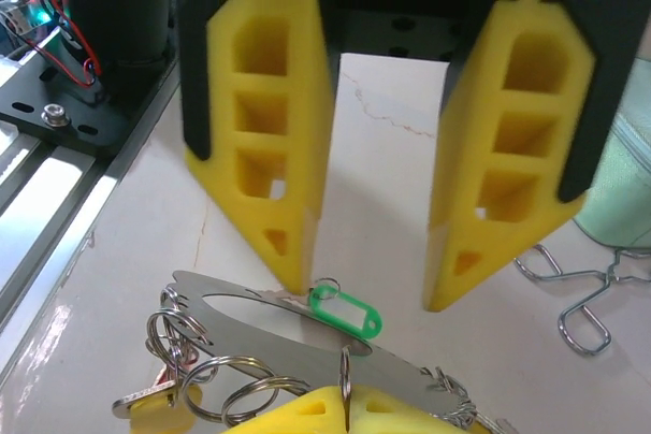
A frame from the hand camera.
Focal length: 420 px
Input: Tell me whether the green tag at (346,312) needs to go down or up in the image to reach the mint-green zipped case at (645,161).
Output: up
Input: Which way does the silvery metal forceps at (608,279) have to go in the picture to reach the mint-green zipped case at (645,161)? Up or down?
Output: up
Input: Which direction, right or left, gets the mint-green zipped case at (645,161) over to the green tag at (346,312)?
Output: left
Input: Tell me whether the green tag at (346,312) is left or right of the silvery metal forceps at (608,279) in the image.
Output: left
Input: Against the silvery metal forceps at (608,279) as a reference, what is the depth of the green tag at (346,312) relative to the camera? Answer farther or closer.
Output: closer
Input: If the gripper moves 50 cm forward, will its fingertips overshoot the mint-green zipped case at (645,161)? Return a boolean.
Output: true
